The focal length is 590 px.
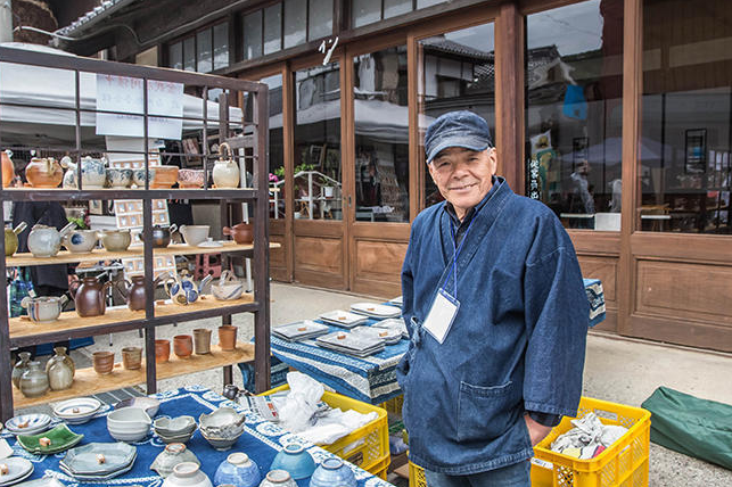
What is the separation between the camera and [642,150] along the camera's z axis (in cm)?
479

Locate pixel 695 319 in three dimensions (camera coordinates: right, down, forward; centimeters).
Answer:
(251, 58, 450)

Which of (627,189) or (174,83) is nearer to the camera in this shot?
(174,83)

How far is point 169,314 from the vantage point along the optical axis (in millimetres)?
3449

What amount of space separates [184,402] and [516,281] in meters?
1.50

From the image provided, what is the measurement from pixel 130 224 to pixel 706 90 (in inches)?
181

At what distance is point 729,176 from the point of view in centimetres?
450

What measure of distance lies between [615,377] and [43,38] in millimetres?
13211

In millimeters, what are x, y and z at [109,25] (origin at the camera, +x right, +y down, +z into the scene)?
(-4307, -3664, 9930)

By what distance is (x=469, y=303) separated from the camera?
180 cm

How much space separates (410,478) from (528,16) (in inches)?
170

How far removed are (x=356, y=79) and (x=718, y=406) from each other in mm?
5058

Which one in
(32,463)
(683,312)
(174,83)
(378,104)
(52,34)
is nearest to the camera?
(32,463)

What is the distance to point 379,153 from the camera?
6.84 meters

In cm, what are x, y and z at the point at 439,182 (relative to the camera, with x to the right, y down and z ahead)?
(24, -19, 189)

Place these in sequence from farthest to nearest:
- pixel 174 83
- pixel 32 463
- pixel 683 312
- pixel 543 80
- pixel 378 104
pixel 378 104 → pixel 543 80 → pixel 683 312 → pixel 174 83 → pixel 32 463

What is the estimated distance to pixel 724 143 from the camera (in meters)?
4.58

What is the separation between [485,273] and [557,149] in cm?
408

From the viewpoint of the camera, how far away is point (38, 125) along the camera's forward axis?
6.25 metres

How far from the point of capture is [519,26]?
5.41 meters

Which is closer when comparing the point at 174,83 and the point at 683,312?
the point at 174,83

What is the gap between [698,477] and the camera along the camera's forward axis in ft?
9.69

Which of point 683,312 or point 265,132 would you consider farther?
point 683,312
